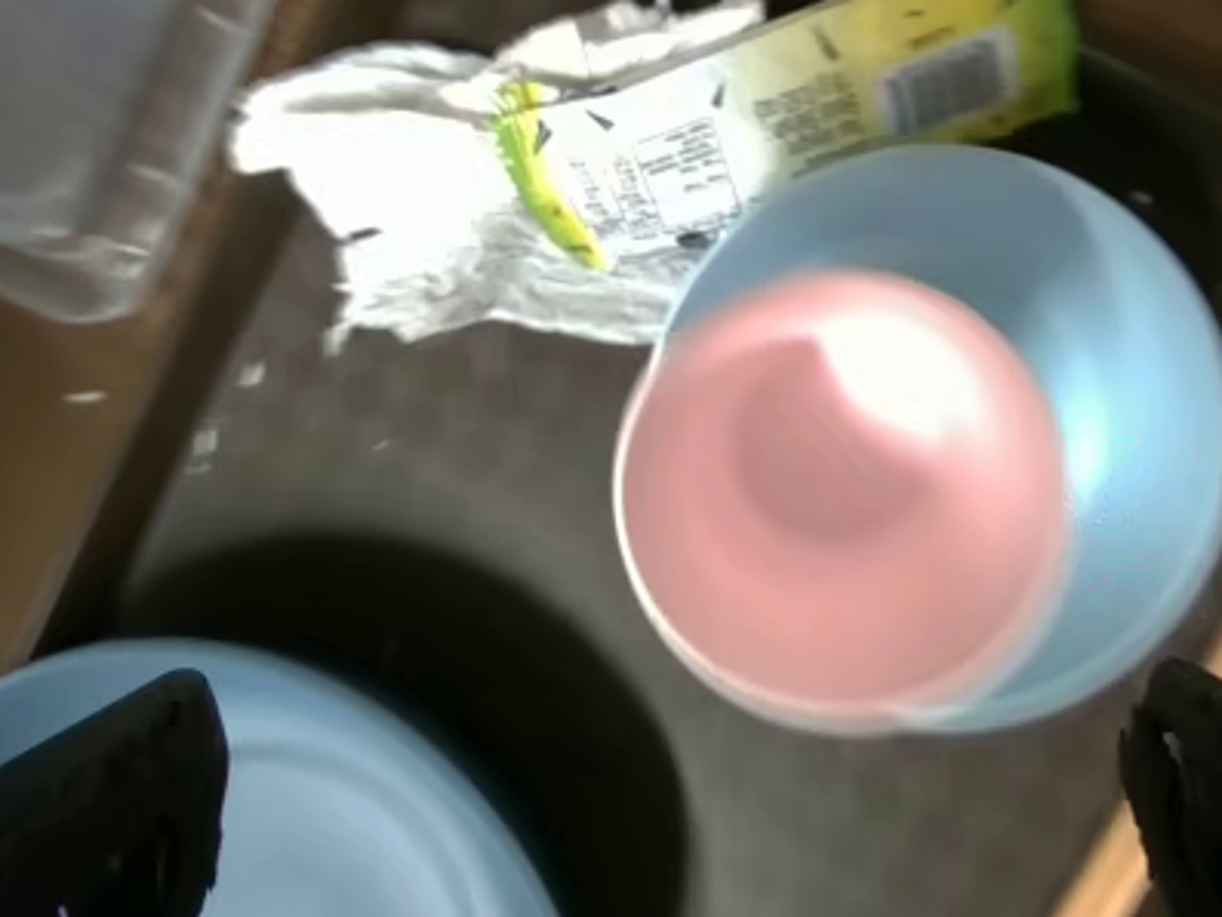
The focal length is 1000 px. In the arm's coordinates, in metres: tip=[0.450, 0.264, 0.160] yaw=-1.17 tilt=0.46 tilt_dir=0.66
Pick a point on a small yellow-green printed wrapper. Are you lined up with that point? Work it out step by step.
Small yellow-green printed wrapper: at (854, 69)
Spot straight below the gripper: (717, 595)
Offset right in the image ≈ 0.026 m
Offset up in the image ≈ 0.107 m
Image right, in the arm's axes = (cos(yaw), sin(yaw)) = (cos(-1.17), sin(-1.17)) = (0.390, -0.921)
Image up, in the arm's axes = (-sin(yaw), cos(yaw)) = (0.921, 0.390)
Move = offset right × image right + offset up × image up = 0.026 × (0.390, -0.921) + 0.107 × (0.921, 0.390) = (0.109, 0.018) m
Goal = tip + move = (0.450, 0.264) + (0.109, 0.018) = (0.559, 0.282) m
Length of the move = √(0.109² + 0.018²) = 0.110 m
Lined up (within 0.02 m)? 0.110 ≥ 0.02, so no
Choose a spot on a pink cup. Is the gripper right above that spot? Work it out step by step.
Pink cup: at (838, 484)
Spot straight below the gripper: (717, 595)
Offset right in the image ≈ 0.021 m
Offset up in the image ≈ 0.019 m
Image right, in the arm's axes = (cos(yaw), sin(yaw)) = (cos(-1.17), sin(-1.17)) = (0.390, -0.921)
Image up, in the arm's axes = (-sin(yaw), cos(yaw)) = (0.921, 0.390)
Move = offset right × image right + offset up × image up = 0.021 × (0.390, -0.921) + 0.019 × (0.921, 0.390) = (0.026, -0.012) m
Goal = tip + move = (0.450, 0.264) + (0.026, -0.012) = (0.476, 0.252) m
Length of the move = √(0.026² + (-0.012)²) = 0.029 m
Lined up (within 0.02 m)? 0.029 ≥ 0.02, so no
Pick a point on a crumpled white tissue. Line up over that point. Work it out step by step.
Crumpled white tissue: at (423, 180)
Spot straight below the gripper: (717, 595)
Offset right in the image ≈ -0.077 m
Offset up in the image ≈ 0.088 m
Image right, in the arm's axes = (cos(yaw), sin(yaw)) = (cos(-1.17), sin(-1.17)) = (0.390, -0.921)
Image up, in the arm's axes = (-sin(yaw), cos(yaw)) = (0.921, 0.390)
Move = offset right × image right + offset up × image up = -0.077 × (0.390, -0.921) + 0.088 × (0.921, 0.390) = (0.051, 0.105) m
Goal = tip + move = (0.450, 0.264) + (0.051, 0.105) = (0.501, 0.369) m
Length of the move = √(0.051² + 0.105²) = 0.117 m
Lined up before moving (within 0.02 m)? 0.117 ≥ 0.02, so no
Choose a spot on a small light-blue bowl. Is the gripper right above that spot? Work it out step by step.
Small light-blue bowl: at (1131, 395)
Spot straight below the gripper: (717, 595)
Offset right in the image ≈ 0.088 m
Offset up in the image ≈ 0.036 m
Image right, in the arm's axes = (cos(yaw), sin(yaw)) = (cos(-1.17), sin(-1.17)) = (0.390, -0.921)
Image up, in the arm's axes = (-sin(yaw), cos(yaw)) = (0.921, 0.390)
Move = offset right × image right + offset up × image up = 0.088 × (0.390, -0.921) + 0.036 × (0.921, 0.390) = (0.067, -0.067) m
Goal = tip + move = (0.450, 0.264) + (0.067, -0.067) = (0.517, 0.197) m
Length of the move = √(0.067² + (-0.067)²) = 0.095 m
Lined up (within 0.02 m)? 0.095 ≥ 0.02, so no
